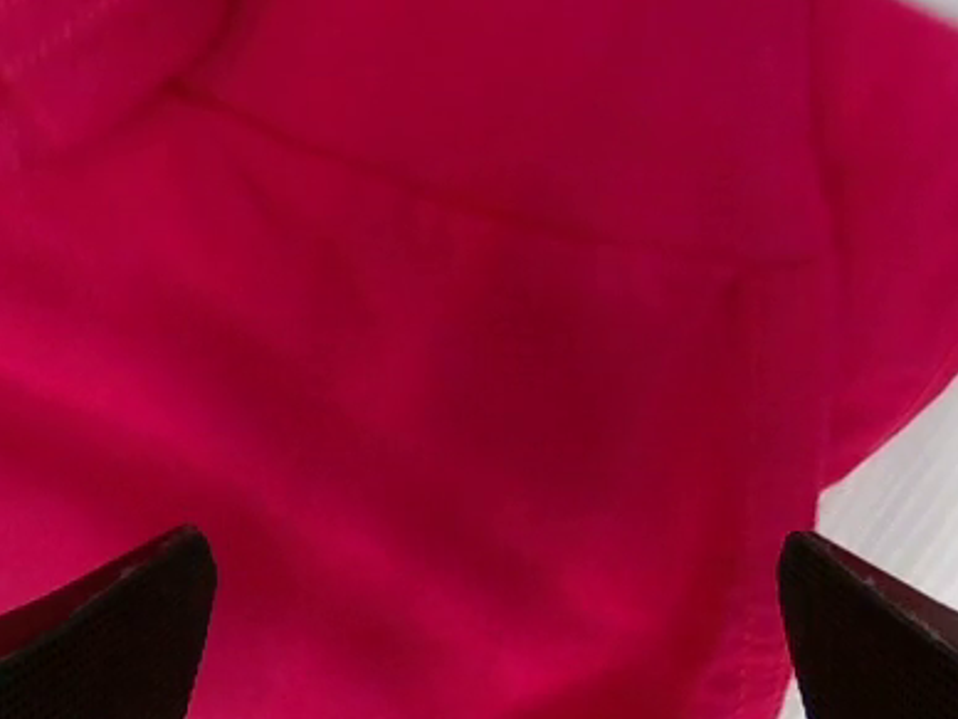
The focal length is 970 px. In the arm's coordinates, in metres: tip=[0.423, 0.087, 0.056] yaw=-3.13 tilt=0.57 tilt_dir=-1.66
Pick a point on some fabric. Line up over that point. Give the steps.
Fabric: at (450, 223)
Going straight down, the gripper lands at: (482, 485)
Error right in the picture ≈ -0.005 m
Error up in the picture ≈ 0.046 m
Picture right, in the arm's axes = (cos(yaw), sin(yaw)) = (cos(-3.13), sin(-3.13)) = (-1.000, -0.012)
Picture up, in the arm's axes = (-sin(yaw), cos(yaw)) = (0.012, -1.000)
Move = error right × picture right + error up × picture up = -0.005 × (-1.000, -0.012) + 0.046 × (0.012, -1.000) = (0.006, -0.046) m
Target = tip + move = (0.423, 0.087) + (0.006, -0.046) = (0.429, 0.041) m
Length of the move = √(0.006² + (-0.046)²) = 0.046 m
Lined up to begin with (within 0.02 m)? 0.046 ≥ 0.02, so no
